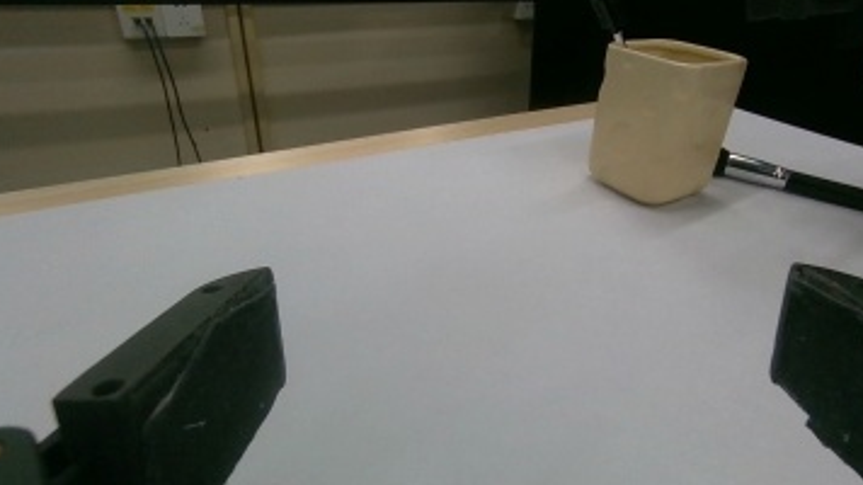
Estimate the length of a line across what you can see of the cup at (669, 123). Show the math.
Real size ≈ 9.5 cm
Endpoints: (597, 107), (722, 135)
Apparent size = √((722 − 597)² + (135 − 107)²) = 128 px
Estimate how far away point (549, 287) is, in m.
0.31
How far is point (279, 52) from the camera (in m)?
1.39
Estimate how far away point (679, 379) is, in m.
0.25
